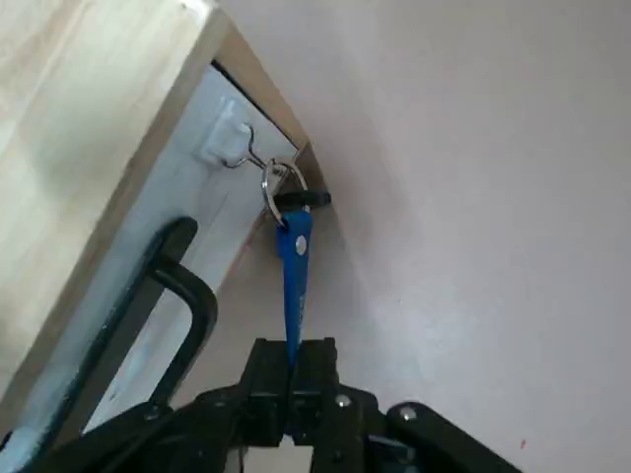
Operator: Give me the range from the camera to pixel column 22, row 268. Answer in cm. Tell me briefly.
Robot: From the lens, pixel column 22, row 268 is about 11.1 cm away.
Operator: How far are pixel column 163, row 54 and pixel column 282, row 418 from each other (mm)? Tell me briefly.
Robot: The Euclidean distance from pixel column 163, row 54 to pixel column 282, row 418 measures 108 mm.
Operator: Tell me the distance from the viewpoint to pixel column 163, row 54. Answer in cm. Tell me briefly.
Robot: The distance between the lens and pixel column 163, row 54 is 10.4 cm.
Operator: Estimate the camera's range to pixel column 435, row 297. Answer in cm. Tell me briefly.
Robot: Pixel column 435, row 297 sits 30.7 cm from the camera.
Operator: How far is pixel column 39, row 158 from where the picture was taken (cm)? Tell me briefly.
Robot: Pixel column 39, row 158 sits 10.9 cm from the camera.
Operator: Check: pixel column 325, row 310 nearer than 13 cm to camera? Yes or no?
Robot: no
